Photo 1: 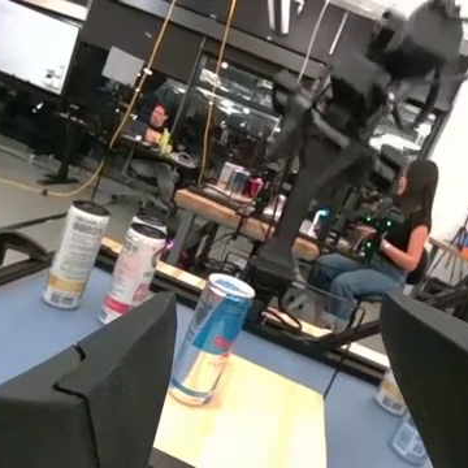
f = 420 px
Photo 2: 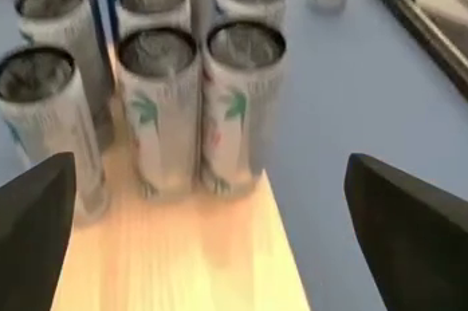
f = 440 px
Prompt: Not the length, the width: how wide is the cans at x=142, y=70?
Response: 5.1 cm

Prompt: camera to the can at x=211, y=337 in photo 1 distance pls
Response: 41.8 cm

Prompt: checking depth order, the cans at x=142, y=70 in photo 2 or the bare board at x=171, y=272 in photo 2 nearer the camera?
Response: the cans

